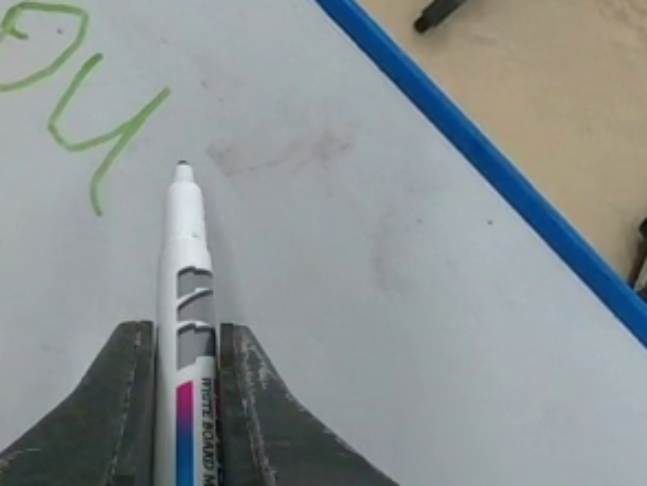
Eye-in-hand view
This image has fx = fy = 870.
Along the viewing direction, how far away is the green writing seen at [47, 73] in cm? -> 22.9 cm
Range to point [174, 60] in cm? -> 21.8 cm
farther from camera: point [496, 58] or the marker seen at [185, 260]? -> point [496, 58]
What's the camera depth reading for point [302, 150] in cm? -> 21.4 cm
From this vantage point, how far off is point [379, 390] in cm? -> 21.9 cm
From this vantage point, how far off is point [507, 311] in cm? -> 20.9 cm
